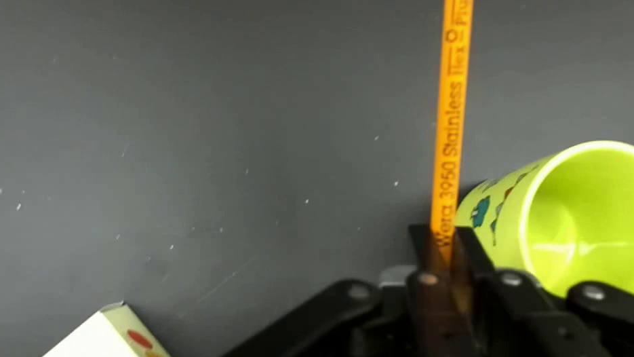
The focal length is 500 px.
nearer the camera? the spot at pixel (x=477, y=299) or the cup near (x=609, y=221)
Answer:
Of the spot at pixel (x=477, y=299) and the cup near (x=609, y=221), the one in front from the camera's view is the spot at pixel (x=477, y=299).
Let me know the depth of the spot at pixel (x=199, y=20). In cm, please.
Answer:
The distance between the lens and the spot at pixel (x=199, y=20) is 31.0 cm.
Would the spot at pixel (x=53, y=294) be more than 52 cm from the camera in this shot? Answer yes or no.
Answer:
No.
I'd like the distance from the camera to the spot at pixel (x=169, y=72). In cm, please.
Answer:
The spot at pixel (x=169, y=72) has a depth from the camera of 30.5 cm.
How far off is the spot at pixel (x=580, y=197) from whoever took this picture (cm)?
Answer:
The distance between the lens and the spot at pixel (x=580, y=197) is 26.1 cm.
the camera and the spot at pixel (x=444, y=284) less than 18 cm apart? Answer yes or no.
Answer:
Yes.
